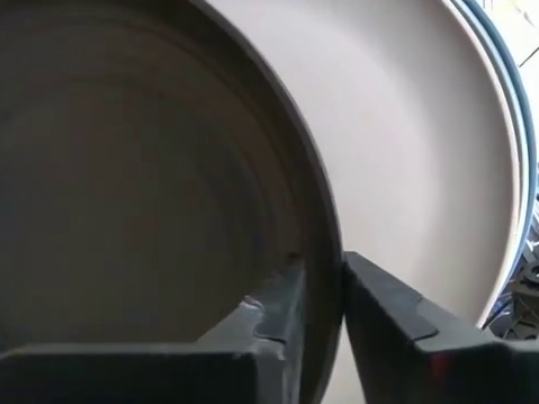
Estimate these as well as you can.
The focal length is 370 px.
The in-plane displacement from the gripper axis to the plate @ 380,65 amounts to 3.2 centimetres to the right and 5.9 centimetres up.
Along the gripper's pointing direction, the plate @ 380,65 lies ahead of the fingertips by 8.2 centimetres.
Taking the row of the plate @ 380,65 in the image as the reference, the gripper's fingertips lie below it.
